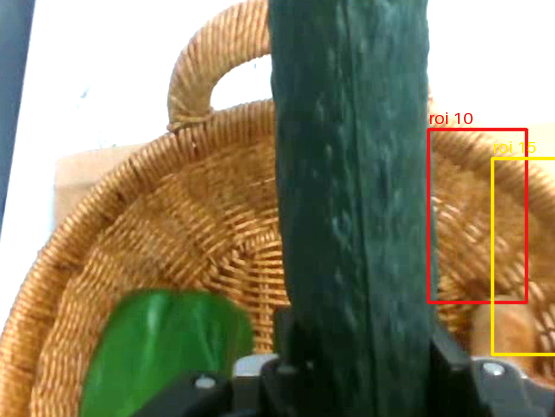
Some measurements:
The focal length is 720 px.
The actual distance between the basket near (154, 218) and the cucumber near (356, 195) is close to 0.21 meters.
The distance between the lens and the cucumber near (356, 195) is 0.14 meters.
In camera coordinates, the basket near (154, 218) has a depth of 0.34 meters.
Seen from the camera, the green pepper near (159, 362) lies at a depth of 0.32 meters.
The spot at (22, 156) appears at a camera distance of 0.41 meters.
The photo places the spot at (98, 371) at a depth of 0.32 meters.
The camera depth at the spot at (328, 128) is 0.14 meters.
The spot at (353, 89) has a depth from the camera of 0.14 meters.
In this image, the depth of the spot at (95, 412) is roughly 0.32 meters.
